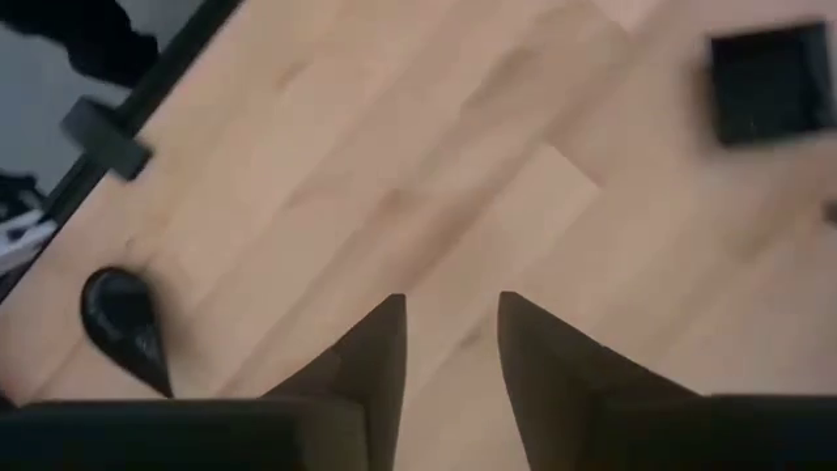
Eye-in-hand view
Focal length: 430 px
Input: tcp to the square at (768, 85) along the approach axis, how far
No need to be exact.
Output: 153 mm
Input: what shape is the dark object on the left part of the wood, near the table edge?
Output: teardrop, rounded with one pointed end
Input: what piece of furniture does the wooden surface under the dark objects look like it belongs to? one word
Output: table
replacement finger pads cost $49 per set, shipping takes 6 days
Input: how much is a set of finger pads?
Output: $49 per set
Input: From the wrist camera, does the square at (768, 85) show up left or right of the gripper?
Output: right
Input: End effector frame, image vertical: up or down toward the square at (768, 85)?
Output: up
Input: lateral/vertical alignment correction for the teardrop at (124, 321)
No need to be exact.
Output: 188 mm to the left, 82 mm down
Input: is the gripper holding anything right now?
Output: no, nothing between the fingers
